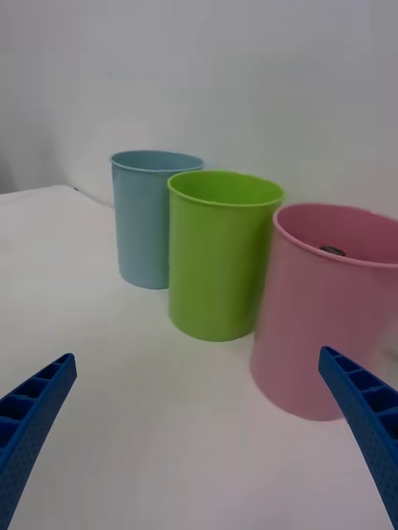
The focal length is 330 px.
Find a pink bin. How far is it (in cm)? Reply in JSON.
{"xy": [304, 299], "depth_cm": 32.2}
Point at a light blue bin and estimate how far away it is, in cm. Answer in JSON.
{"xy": [140, 186], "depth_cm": 50.9}
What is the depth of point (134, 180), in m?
0.507
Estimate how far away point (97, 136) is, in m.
0.877
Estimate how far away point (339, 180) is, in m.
0.472
